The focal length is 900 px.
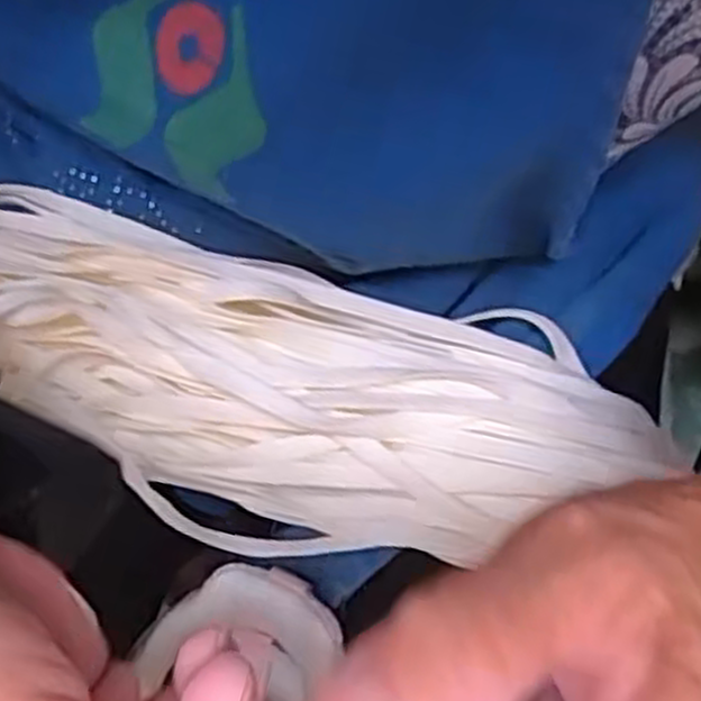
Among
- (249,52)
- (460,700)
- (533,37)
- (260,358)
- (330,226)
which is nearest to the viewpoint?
(460,700)

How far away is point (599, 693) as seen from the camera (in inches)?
5.96

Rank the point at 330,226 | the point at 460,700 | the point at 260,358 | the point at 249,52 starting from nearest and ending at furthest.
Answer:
the point at 460,700
the point at 249,52
the point at 330,226
the point at 260,358

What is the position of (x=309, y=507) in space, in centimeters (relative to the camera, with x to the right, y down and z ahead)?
(-1.5, 5.6, 32.2)

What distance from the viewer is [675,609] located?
0.479ft

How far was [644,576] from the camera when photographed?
0.483ft

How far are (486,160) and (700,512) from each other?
11.9cm

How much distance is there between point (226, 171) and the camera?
0.907 feet

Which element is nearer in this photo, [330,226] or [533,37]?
[533,37]

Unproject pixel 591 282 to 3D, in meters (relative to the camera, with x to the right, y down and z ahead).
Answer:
(0.087, -0.025, 0.341)

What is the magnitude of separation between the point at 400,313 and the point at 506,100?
11.7cm

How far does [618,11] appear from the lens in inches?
8.64

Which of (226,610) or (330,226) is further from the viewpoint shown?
(226,610)

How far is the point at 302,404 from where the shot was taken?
0.306 m

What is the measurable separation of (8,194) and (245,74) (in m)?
0.117

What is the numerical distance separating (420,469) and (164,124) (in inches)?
5.49

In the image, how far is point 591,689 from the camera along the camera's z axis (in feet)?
0.500

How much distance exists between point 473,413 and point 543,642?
0.171m

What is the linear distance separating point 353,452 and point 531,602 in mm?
170

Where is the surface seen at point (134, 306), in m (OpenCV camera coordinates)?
(-0.076, -0.016, 0.310)

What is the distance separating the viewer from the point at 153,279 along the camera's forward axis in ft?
1.065

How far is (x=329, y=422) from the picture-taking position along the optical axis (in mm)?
306
